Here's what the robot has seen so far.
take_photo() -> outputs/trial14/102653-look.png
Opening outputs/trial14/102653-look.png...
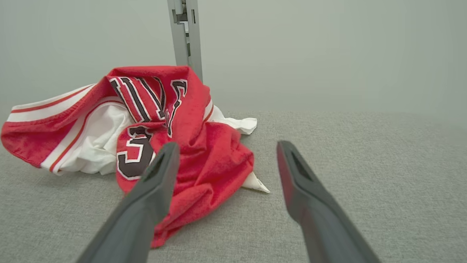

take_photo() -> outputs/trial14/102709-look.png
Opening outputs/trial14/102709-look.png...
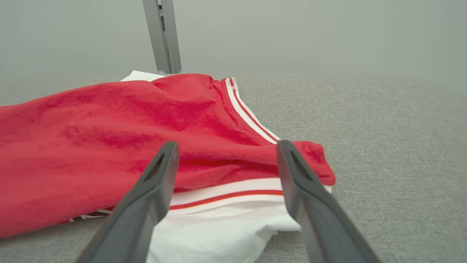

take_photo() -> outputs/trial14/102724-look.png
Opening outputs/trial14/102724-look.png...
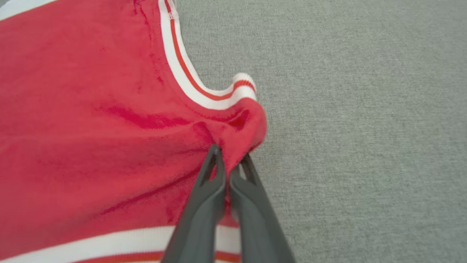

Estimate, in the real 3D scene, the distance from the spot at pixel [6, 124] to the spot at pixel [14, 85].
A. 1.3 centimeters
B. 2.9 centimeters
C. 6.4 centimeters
B. 2.9 centimeters
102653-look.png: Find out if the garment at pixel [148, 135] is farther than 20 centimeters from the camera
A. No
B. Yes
B. Yes
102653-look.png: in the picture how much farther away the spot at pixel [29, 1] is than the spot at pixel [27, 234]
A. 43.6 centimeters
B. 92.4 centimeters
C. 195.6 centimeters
A. 43.6 centimeters
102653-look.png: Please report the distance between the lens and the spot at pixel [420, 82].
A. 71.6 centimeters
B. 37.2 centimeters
A. 71.6 centimeters
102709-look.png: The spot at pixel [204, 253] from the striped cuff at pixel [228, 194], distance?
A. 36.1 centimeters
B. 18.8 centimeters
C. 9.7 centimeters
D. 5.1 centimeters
D. 5.1 centimeters
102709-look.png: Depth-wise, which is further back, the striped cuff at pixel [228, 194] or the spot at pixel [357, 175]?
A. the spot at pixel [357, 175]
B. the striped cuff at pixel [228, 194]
A. the spot at pixel [357, 175]
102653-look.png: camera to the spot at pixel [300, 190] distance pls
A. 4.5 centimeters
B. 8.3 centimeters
B. 8.3 centimeters
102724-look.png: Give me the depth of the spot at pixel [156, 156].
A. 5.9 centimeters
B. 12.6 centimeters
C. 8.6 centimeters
B. 12.6 centimeters
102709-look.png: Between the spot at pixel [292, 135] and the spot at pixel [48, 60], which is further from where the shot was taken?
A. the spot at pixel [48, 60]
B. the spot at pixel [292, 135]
A. the spot at pixel [48, 60]
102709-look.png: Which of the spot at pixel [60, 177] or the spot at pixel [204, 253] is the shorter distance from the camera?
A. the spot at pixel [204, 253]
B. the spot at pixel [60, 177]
A. the spot at pixel [204, 253]
